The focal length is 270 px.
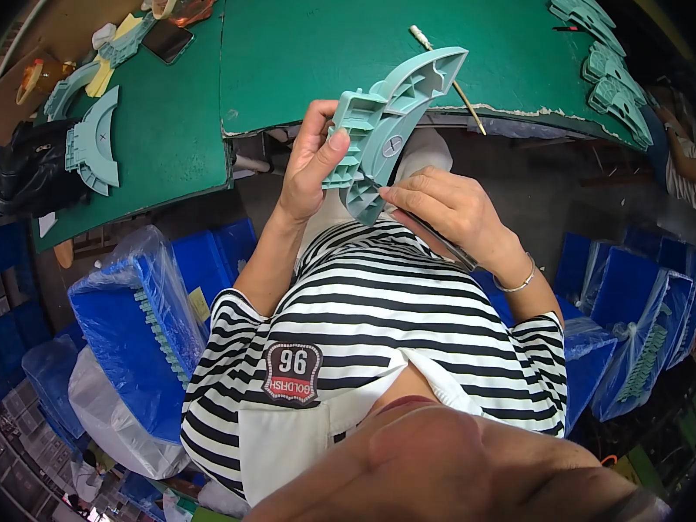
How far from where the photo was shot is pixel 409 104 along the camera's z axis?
0.730 feet

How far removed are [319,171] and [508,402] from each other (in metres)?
0.269

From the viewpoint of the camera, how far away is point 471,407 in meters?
0.189

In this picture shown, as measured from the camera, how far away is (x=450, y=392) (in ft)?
0.640

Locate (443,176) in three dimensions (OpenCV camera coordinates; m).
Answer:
(0.088, -0.078, 0.226)

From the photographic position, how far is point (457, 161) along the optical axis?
1.037 meters

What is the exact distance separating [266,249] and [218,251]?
673 millimetres

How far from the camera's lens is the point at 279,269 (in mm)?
336

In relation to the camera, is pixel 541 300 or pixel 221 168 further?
pixel 221 168

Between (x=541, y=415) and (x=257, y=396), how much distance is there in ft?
0.853

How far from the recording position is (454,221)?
20.8cm

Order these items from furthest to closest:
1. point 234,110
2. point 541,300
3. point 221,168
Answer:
point 221,168, point 234,110, point 541,300

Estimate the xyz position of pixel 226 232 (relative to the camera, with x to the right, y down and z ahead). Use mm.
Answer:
(-458, -110, 933)

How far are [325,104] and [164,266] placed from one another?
590 millimetres

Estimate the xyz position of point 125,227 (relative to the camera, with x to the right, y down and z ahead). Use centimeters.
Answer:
(-134.0, -21.0, 118.5)

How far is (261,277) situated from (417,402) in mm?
281

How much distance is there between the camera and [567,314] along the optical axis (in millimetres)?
680

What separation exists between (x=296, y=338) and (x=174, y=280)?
0.558m

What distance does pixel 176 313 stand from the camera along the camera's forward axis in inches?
22.84

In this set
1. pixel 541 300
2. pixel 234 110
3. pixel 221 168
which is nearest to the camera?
pixel 541 300

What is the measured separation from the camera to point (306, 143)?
0.234 metres
